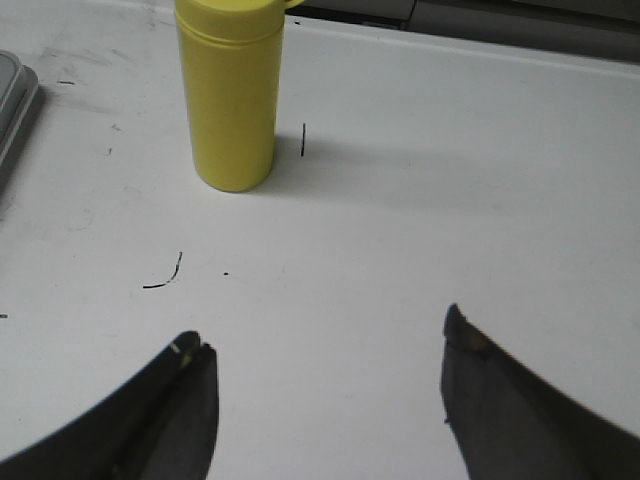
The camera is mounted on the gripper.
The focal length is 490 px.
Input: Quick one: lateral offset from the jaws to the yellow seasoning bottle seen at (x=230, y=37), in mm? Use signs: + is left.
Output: 51
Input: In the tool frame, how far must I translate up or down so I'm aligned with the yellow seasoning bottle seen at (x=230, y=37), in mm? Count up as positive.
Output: 74
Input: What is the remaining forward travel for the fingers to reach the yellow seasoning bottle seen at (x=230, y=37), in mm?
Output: 190
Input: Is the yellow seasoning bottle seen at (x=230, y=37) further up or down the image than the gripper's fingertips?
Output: up
